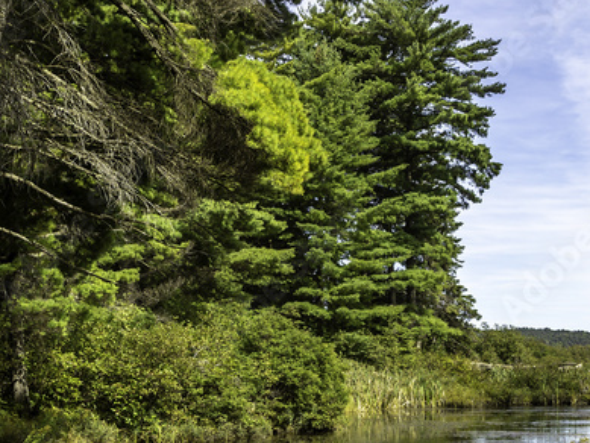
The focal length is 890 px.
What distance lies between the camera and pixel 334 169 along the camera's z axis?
96.3ft

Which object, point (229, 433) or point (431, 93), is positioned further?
point (431, 93)

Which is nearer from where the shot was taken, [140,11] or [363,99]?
[140,11]

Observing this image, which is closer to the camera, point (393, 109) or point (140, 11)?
point (140, 11)

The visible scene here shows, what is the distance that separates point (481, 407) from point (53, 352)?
18108 millimetres

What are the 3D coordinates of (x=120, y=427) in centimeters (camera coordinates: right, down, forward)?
(-357, 429, 1887)

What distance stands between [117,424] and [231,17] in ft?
38.7

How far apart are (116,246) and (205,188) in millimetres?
4730

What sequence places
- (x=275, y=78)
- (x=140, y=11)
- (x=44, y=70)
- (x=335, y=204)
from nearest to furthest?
(x=44, y=70), (x=140, y=11), (x=275, y=78), (x=335, y=204)

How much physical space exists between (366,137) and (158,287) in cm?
1169

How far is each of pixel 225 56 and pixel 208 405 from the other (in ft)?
33.8

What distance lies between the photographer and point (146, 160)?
9.91 m

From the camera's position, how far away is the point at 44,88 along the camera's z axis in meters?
9.15

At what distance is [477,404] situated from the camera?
104 feet

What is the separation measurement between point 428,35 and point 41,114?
2745 centimetres

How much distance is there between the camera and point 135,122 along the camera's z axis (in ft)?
33.3

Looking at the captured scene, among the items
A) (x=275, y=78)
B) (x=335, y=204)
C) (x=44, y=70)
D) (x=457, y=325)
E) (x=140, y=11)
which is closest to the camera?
(x=44, y=70)

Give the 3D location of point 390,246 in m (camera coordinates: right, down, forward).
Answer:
(3.48, 0.92, 31.93)

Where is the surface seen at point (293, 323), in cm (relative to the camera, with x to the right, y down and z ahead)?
(0, 306, 2646)

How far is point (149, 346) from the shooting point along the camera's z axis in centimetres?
1903

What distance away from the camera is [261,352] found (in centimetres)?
2203

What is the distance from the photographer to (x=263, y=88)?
16.2 m

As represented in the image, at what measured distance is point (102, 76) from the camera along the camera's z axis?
450 inches
